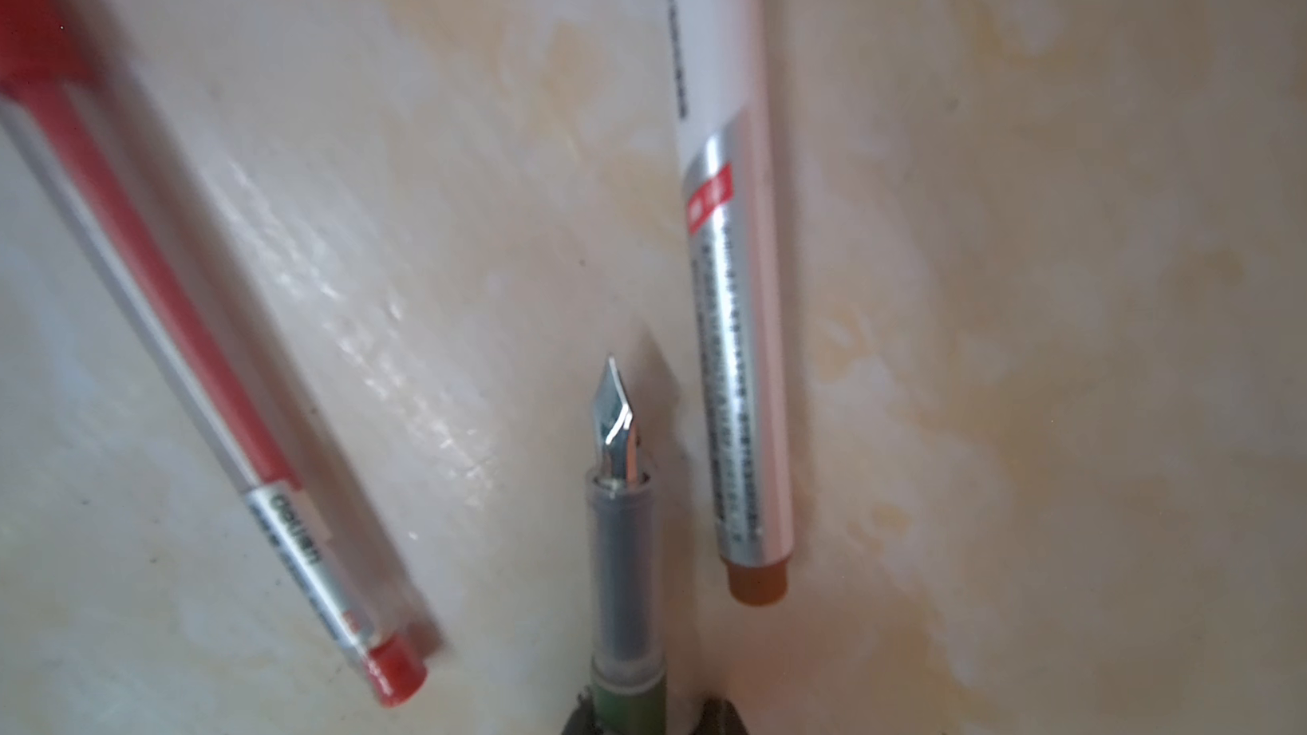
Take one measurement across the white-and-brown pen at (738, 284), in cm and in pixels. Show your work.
Physical span ~ 1.1 cm
Endpoints: (691, 288), (780, 281)
Apparent span = sqrt((780 - 691)**2 + (288 - 281)**2) = 89 px
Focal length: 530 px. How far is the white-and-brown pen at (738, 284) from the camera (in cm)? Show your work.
Depth = focal length * physical span / apparent span = 530 * 1.1 / 89 = 6.6 cm
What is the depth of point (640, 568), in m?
0.078
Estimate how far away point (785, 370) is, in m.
0.076
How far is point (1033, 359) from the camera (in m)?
0.076
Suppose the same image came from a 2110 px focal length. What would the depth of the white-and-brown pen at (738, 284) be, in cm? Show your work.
Depth = focal length * physical span / apparent span = 2110 * 1.1 / 89 = 26.1 cm
